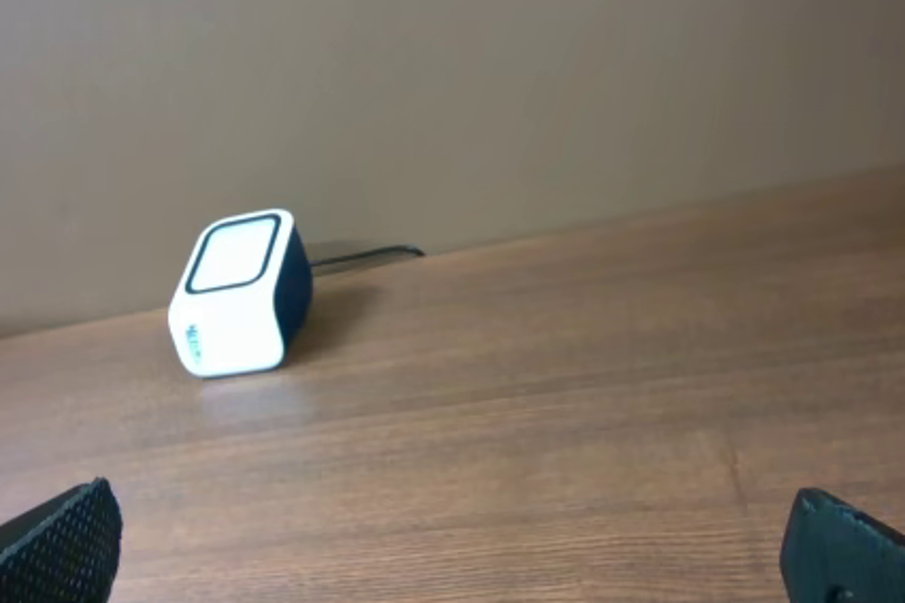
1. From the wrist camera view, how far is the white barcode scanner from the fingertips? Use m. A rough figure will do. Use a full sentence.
From the end effector fingertips to the white barcode scanner it is 0.44 m.
